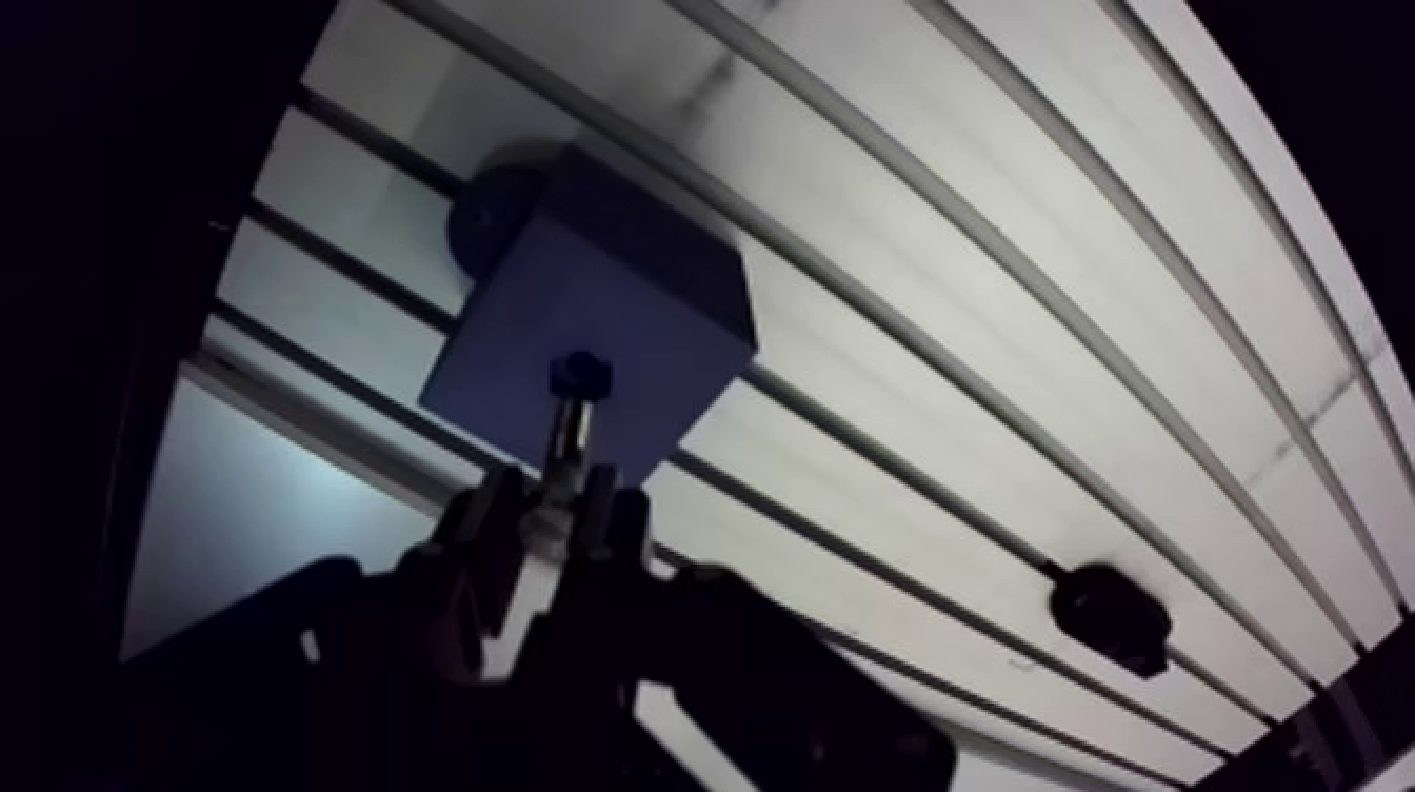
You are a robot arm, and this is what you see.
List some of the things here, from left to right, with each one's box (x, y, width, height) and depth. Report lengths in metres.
- blue box: [421, 147, 337, 337]; 0.214 m
- black plastic part: [446, 164, 101, 116]; 0.267 m
- black plastic part: [550, 350, 63, 52]; 0.235 m
- black plastic part: [1051, 565, 120, 113]; 0.385 m

